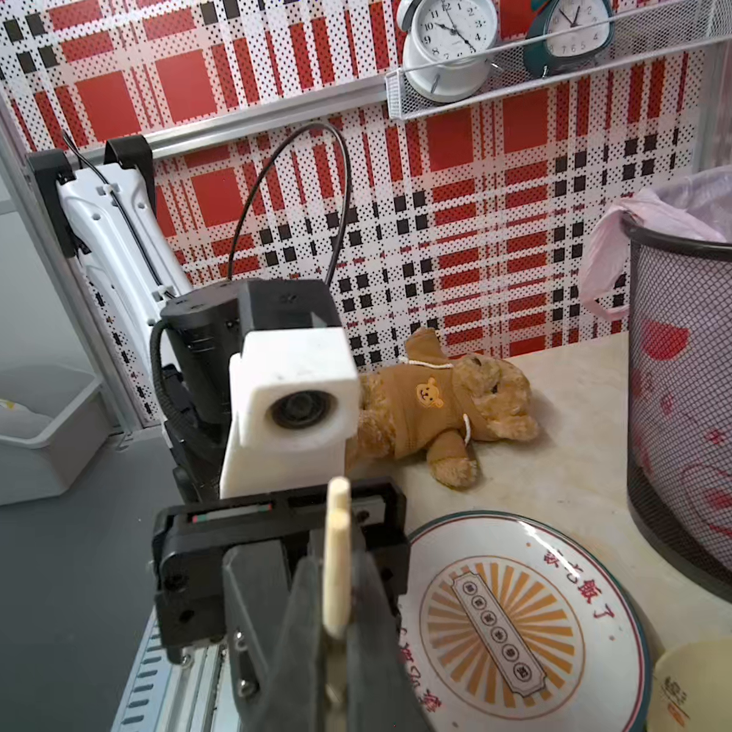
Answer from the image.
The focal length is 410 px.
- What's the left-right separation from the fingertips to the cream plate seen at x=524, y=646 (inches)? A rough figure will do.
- 6 in to the right
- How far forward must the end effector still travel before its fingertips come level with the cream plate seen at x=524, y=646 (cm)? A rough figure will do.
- ~13 cm
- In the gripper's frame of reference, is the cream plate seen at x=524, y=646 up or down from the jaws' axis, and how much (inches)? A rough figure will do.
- 10 in down
